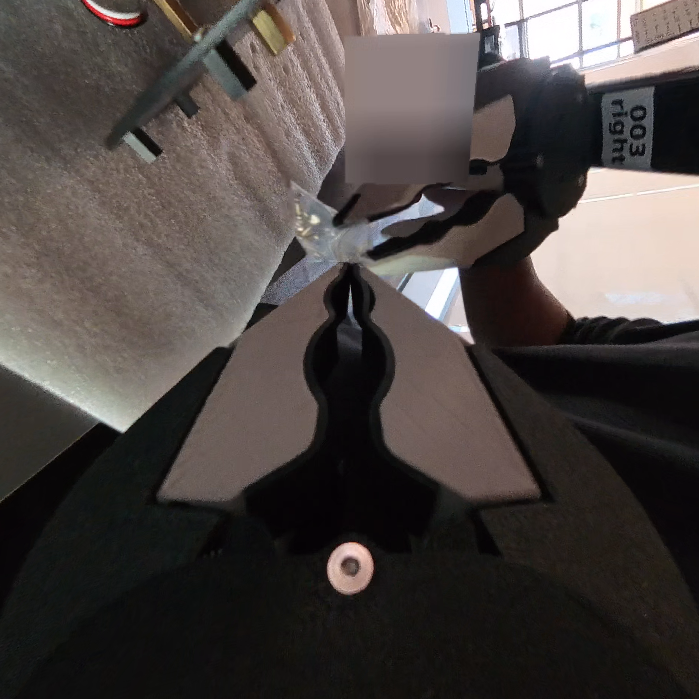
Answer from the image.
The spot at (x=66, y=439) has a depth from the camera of 13.1 cm.
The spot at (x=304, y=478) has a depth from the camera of 7.2 cm.
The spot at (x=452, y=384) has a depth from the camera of 8.6 cm.
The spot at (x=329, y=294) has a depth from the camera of 11.4 cm.
